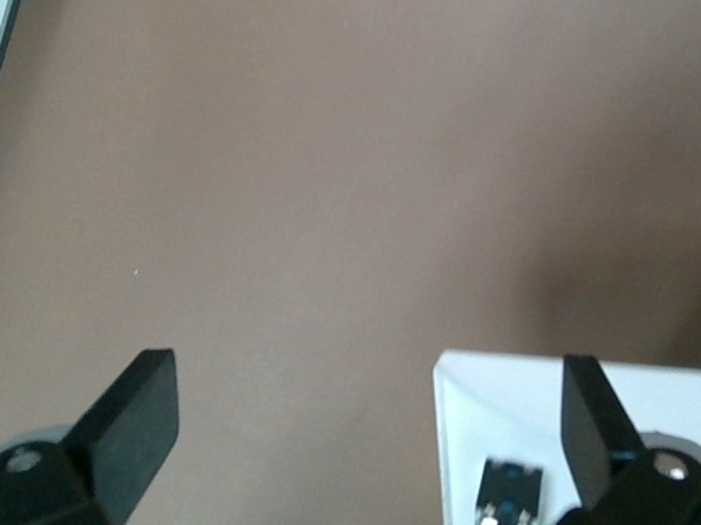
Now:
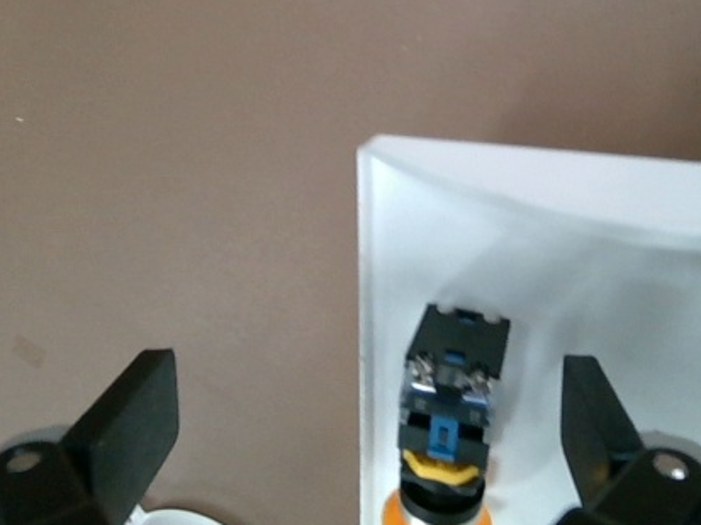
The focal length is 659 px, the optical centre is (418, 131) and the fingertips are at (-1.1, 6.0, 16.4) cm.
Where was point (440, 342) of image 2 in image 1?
[497, 492]
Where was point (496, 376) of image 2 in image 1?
[535, 515]
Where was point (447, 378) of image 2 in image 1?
[504, 519]
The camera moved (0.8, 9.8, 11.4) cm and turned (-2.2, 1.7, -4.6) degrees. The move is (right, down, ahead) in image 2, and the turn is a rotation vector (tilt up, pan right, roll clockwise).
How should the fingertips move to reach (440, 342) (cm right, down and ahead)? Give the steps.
Match in image 1: (497, 492)
Lens distortion: small
Without the rotation = (497, 492) rotated by (2.2, -1.7, 4.6) degrees = (448, 463)
Parallax in y = 463 - 342 = 121 px
Pixels from centre = 463 - 131 = 332 px
Depth = (focal length * move down - pixels from centre * move ahead) / parallax = (659 * 9.8 - 332 * 11.4) / 121 = (6458.2 - 3784.8) / 121 = 2673.4 / 121 = 22.1 cm
Right of the camera = (x - centre x) * depth / focal length = (440 - 418) * 22.1 / 659 = 0.7 cm
Down from the camera = (y - centre y) * depth / focal length = (342 - 131) * 22.1 / 659 = 7.1 cm
From the fingertips = (right, down, depth) - fingertips = (0.7, 7.1, 22.1) - (-1.1, 6.0, 16.4) = (1.8, 1.1, 5.7) cm
Between the fingers? no
